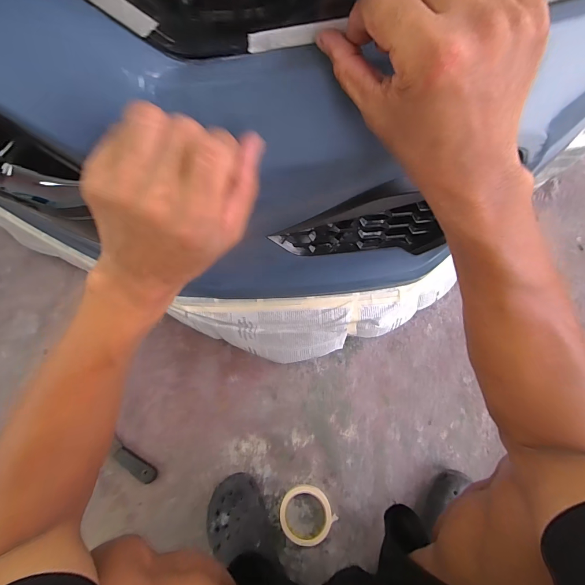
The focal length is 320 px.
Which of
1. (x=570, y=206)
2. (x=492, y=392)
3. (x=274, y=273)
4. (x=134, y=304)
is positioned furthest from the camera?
(x=570, y=206)

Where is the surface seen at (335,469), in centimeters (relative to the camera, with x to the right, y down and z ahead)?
(9.0, 36.9, 67.7)

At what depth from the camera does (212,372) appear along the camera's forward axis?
749 mm

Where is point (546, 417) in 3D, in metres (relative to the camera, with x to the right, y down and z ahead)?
(0.186, 0.092, 0.237)

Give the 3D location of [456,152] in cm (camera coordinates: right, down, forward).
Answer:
(9.2, -7.8, 18.2)

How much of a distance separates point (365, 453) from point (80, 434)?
0.58 m

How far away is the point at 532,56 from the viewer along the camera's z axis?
16.7 centimetres

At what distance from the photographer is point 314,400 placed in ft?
2.35

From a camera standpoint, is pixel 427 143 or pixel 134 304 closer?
pixel 427 143

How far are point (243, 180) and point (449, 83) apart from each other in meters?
0.13

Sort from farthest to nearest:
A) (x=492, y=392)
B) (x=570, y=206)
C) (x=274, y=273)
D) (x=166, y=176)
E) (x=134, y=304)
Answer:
(x=570, y=206) → (x=274, y=273) → (x=492, y=392) → (x=134, y=304) → (x=166, y=176)

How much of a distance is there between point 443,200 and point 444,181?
1.4 centimetres

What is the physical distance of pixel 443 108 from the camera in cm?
16.3

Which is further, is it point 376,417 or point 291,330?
point 376,417

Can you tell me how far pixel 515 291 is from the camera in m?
0.22

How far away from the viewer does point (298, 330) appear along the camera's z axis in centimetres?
59.5

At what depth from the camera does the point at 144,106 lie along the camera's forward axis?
0.18 m

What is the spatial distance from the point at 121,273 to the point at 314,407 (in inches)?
22.96

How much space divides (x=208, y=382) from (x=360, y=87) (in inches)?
26.73

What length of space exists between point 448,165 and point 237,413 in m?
0.67

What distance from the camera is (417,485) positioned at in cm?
66.2

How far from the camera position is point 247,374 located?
2.430 ft

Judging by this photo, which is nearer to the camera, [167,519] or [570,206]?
[167,519]
